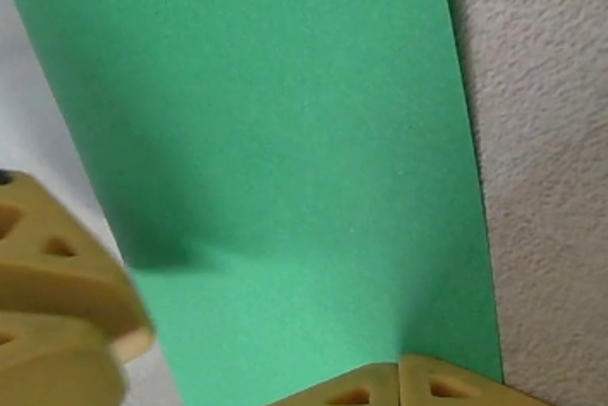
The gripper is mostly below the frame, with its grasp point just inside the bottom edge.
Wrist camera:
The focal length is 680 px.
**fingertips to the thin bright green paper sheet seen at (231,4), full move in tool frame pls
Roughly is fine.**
21 millimetres to the left, 51 millimetres up and 11 millimetres forward

